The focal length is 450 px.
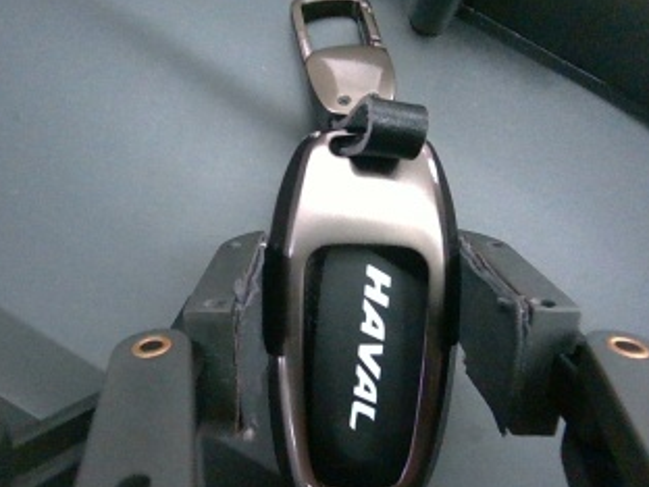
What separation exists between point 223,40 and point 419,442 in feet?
0.364

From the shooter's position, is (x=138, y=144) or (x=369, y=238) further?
(x=138, y=144)

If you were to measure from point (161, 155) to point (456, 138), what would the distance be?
8.0 cm

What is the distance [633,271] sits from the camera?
0.401 feet

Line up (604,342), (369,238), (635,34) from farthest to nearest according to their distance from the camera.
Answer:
(635,34) > (369,238) > (604,342)

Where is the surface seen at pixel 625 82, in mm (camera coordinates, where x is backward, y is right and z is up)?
(-122, 81, 44)

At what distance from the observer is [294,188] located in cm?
9.0

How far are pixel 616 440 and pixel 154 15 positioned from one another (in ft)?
0.453

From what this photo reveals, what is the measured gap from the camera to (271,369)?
88 millimetres

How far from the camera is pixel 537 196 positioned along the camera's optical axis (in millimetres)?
123

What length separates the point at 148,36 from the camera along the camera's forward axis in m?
0.123

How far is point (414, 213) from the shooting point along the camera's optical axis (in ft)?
0.291

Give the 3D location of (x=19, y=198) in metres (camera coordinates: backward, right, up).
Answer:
(-0.116, -0.079, 0.012)

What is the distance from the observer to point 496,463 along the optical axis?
114 millimetres

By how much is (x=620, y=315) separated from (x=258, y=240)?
99 mm

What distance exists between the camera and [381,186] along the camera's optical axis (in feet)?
0.295

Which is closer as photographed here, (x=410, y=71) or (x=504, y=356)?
(x=504, y=356)

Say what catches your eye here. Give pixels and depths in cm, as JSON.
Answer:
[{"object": "key fob", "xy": [360, 336], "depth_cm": 8.5}, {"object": "metal clip", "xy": [342, 48], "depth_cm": 10.2}]
